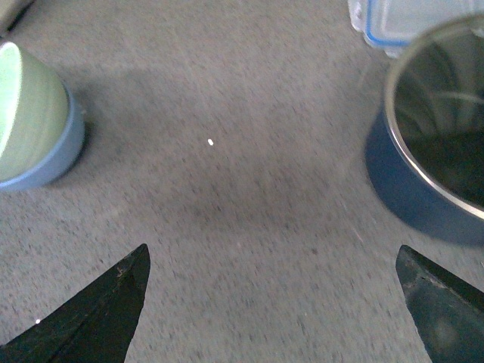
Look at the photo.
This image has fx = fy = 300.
Q1. How far the fingers are from the green bowl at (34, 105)? Answer in a sentence.
A1. The distance separating the green bowl from the fingertips is 10 inches.

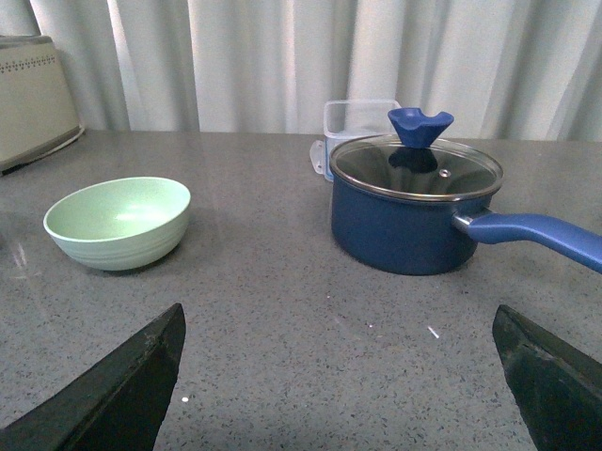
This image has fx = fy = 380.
Q2. How far the fingers are from the green bowl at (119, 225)? Answer in a sentence.
A2. The distance separating the green bowl from the fingertips is 15 inches.

